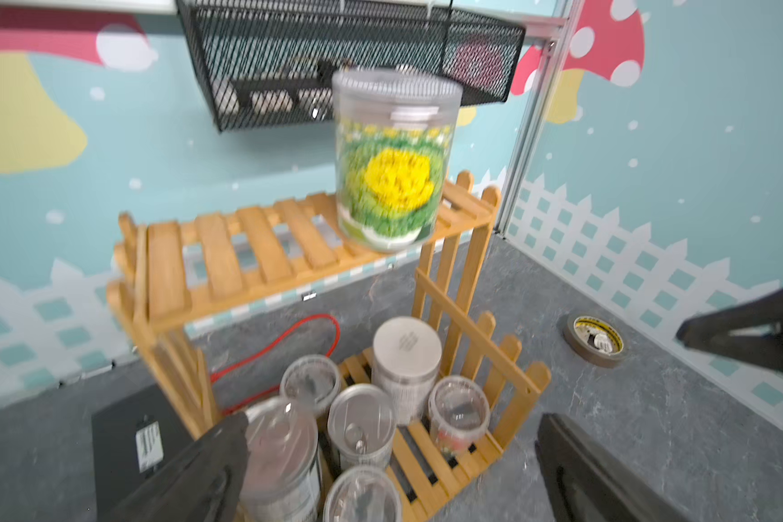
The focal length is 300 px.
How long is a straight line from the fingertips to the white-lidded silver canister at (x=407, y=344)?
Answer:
270 millimeters from the fingertips.
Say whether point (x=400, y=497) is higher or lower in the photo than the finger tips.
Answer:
Point (x=400, y=497) is lower in the photo.
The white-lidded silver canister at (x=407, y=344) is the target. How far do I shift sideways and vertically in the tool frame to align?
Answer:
Shift 22 millimeters to the right and 157 millimeters down.
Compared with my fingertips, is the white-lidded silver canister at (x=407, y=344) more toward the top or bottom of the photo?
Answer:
The white-lidded silver canister at (x=407, y=344) is nearer the top of the photo than the fingertips.
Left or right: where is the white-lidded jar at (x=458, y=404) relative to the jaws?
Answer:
Right.
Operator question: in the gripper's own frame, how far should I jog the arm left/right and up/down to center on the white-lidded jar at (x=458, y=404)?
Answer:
To center the white-lidded jar at (x=458, y=404) on the tool axis, the gripper moves 81 millimeters to the right and 209 millimeters down.
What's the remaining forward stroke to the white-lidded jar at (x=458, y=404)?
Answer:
181 millimeters.
